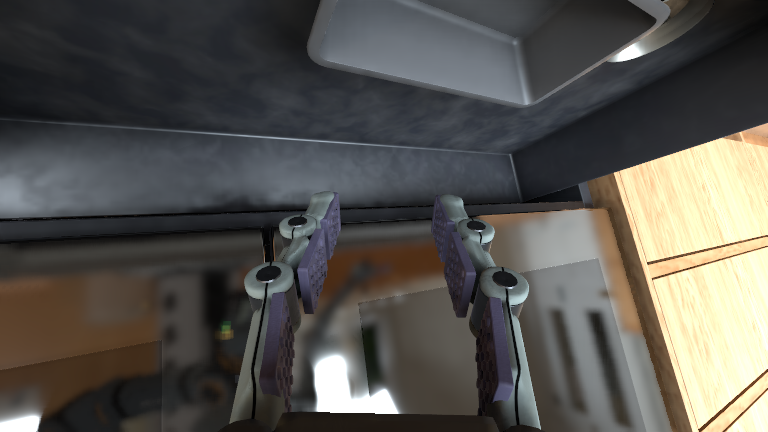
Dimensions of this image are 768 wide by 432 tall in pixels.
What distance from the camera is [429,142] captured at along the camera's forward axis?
54.9cm

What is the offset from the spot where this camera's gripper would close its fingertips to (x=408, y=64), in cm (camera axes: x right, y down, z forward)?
(2.0, -13.4, 10.7)

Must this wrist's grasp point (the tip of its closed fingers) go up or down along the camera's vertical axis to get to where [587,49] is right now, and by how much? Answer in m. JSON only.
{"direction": "up", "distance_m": 0.157}

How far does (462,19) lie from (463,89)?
2.65 inches

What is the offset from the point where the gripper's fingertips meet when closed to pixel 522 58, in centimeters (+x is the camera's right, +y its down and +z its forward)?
(14.8, -17.6, 17.5)

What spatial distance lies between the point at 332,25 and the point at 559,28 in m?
0.219

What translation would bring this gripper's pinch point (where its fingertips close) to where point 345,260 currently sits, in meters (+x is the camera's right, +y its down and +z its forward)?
(-0.040, 0.039, 0.159)

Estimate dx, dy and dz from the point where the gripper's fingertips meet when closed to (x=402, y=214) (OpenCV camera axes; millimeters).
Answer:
(23, -9, 237)

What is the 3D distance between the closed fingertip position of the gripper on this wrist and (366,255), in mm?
175

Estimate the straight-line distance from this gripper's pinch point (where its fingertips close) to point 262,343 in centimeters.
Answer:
7.8

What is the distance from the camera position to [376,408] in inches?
10.93

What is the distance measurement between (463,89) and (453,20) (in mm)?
65

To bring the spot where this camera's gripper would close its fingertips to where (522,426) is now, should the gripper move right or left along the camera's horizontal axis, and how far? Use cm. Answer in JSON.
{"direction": "right", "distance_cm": 2.6}

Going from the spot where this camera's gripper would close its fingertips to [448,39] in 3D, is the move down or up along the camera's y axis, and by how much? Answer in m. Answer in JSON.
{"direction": "up", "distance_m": 0.170}

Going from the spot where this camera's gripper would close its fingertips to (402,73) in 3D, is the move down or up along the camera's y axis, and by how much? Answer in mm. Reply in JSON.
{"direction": "up", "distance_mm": 125}

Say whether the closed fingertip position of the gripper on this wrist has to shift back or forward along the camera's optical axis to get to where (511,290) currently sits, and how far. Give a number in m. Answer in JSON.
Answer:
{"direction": "back", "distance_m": 0.050}

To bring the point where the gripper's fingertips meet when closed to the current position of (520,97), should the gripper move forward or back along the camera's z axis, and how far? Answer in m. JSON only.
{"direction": "forward", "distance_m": 0.174}

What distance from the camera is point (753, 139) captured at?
1.194m

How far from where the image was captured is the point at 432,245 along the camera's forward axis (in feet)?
1.146

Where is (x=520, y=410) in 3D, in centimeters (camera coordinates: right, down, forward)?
(3.1, 4.5, 6.7)
